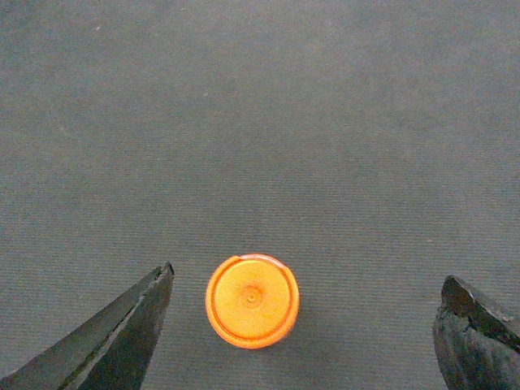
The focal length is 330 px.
Could you estimate how far the cap @ (253,301) is from the fingertips of the gripper, in cm? -> 7.2 cm
